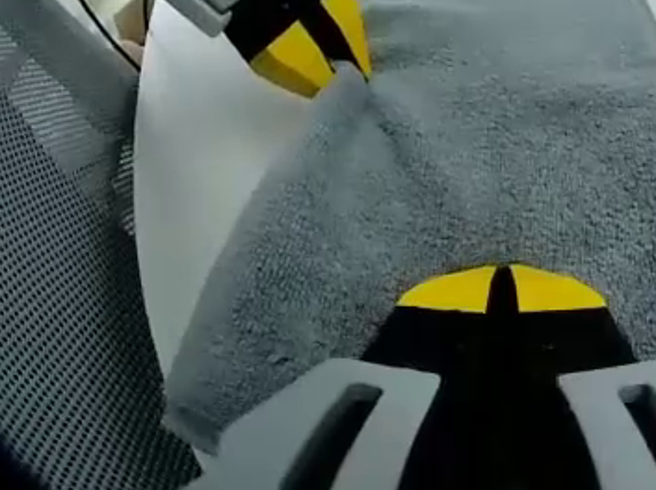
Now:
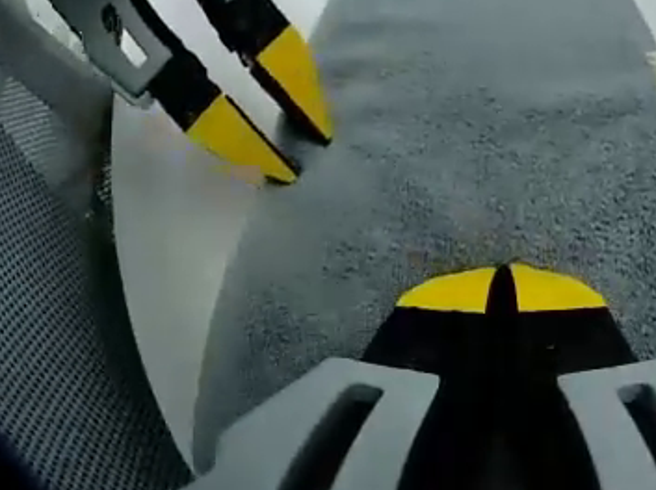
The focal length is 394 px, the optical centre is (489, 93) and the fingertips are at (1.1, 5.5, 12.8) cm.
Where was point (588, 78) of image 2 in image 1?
[602, 75]
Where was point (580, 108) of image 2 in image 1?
[593, 101]
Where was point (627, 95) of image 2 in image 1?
[639, 92]
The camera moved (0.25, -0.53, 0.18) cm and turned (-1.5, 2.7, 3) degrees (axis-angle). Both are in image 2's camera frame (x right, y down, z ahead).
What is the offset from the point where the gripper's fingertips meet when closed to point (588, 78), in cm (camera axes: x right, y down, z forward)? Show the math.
Same point in image 1: (602, 75)
Lens distortion: too large to triangulate
Depth ≈ 18.5 cm
Right of the camera = (x − centre x) × depth / focal length = (588 − 489) × 18.5 / 394 = 4.6 cm
Down from the camera = (y − centre y) × depth / focal length = (78 − 93) × 18.5 / 394 = -0.7 cm
Offset = (right, down, depth) − fingertips = (4.6, -0.7, 18.5) − (1.1, 5.5, 12.8) = (3.5, -6.2, 5.7) cm
Between the fingers? no
